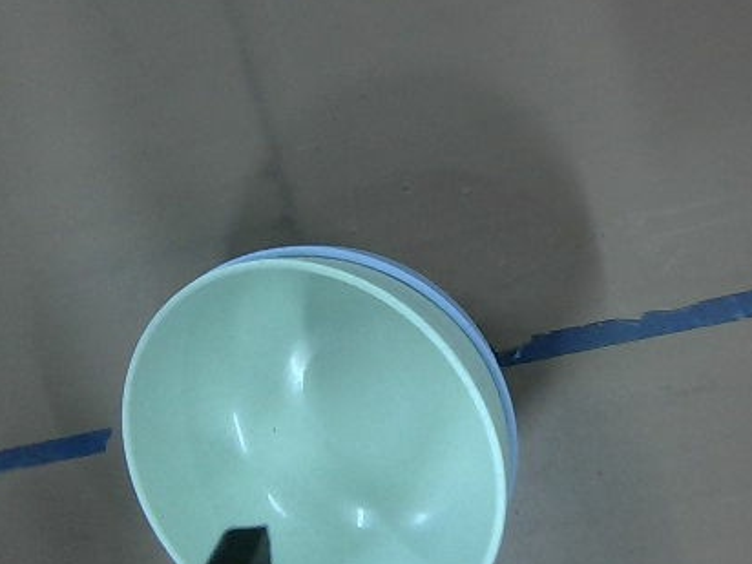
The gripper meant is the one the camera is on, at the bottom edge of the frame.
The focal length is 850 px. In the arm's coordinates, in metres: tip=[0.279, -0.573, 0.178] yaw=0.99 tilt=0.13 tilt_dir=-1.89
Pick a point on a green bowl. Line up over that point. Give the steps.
Green bowl: at (309, 400)
Going straight down, the gripper lands at: (548, 325)
Error right in the image ≈ -0.094 m
Error up in the image ≈ -0.030 m
Image right, in the arm's axes = (cos(yaw), sin(yaw)) = (cos(0.99), sin(0.99)) = (0.549, 0.836)
Image up, in the arm's axes = (-sin(yaw), cos(yaw)) = (-0.836, 0.549)
Move = error right × image right + error up × image up = -0.094 × (0.549, 0.836) + (-0.030) × (-0.836, 0.549) = (-0.027, -0.095) m
New position = tip + move = (0.279, -0.573) + (-0.027, -0.095) = (0.252, -0.668) m
Distance to move = √((-0.027)² + (-0.095)²) = 0.099 m
Lined up before moving (within 0.02 m)? 0.099 ≥ 0.02, so no
